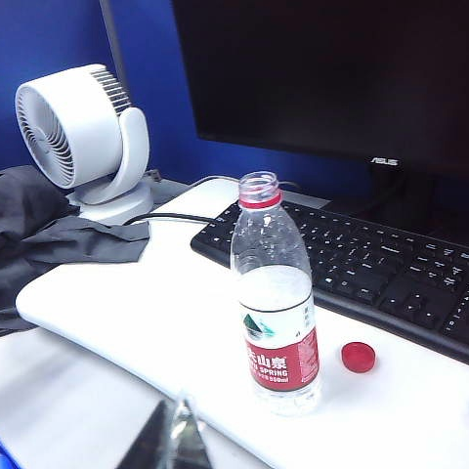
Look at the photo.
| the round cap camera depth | 443 mm |
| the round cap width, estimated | 32 mm |
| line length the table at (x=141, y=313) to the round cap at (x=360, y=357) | 268 mm |
